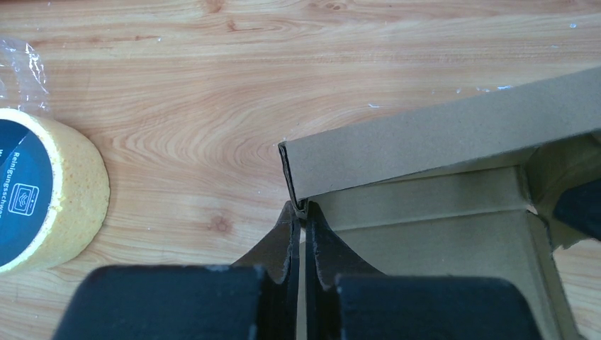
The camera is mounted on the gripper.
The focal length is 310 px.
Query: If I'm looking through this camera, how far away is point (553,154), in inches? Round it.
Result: 5
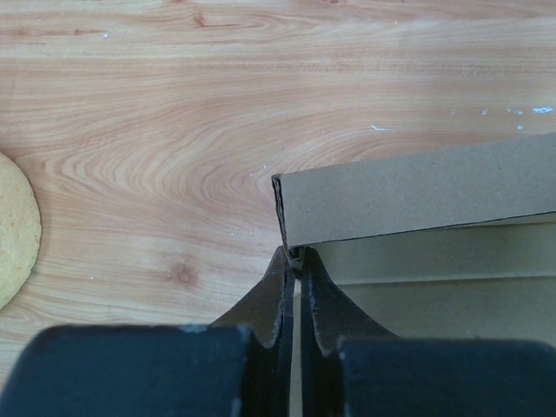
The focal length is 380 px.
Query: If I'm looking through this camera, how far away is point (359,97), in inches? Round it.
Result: 8
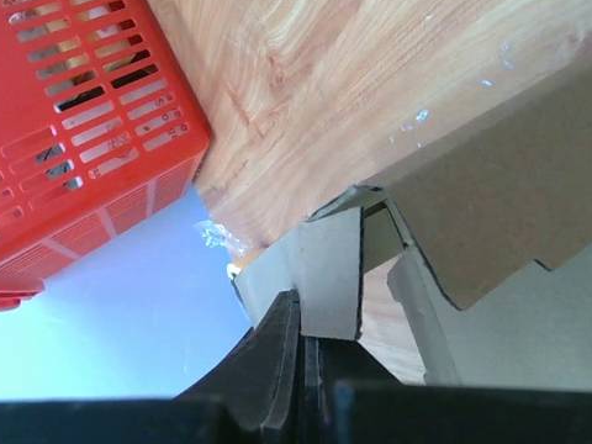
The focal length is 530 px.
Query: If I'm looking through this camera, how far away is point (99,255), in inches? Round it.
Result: 27
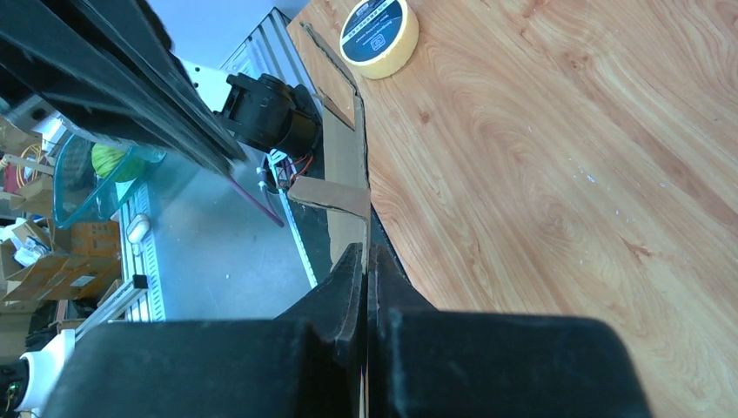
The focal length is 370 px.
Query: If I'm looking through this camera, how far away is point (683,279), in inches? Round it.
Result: 12
